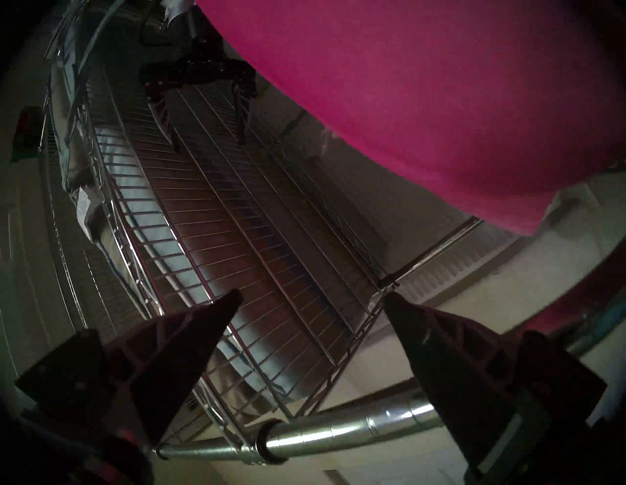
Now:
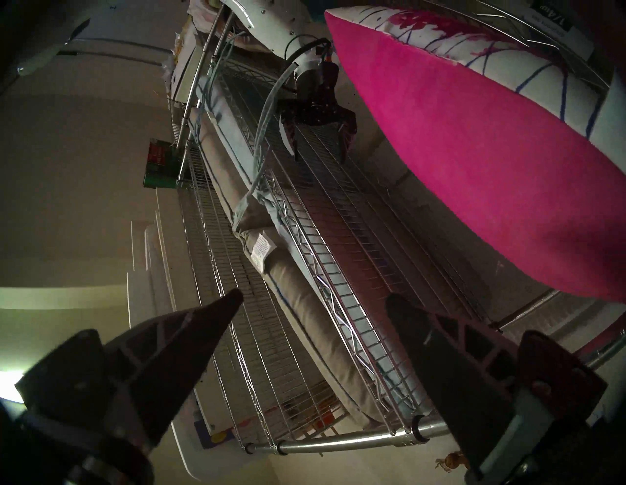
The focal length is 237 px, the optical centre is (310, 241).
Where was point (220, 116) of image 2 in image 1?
[68, 57]
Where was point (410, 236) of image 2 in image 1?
[294, 186]
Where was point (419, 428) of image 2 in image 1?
[268, 444]
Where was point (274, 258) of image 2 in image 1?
[102, 220]
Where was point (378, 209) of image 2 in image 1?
[254, 154]
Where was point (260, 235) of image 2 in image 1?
[81, 189]
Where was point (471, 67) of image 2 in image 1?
out of view
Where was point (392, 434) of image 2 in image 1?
[237, 448]
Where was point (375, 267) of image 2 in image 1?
[232, 217]
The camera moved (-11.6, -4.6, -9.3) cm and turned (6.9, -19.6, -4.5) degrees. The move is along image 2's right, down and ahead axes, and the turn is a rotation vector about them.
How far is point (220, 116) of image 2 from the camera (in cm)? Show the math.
Match in image 1: (68, 57)
Lens distortion: too large to triangulate
Estimated depth: about 66.5 cm
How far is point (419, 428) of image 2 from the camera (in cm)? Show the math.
Match in image 1: (268, 444)
Lens distortion: too large to triangulate
Estimated depth: about 23.1 cm
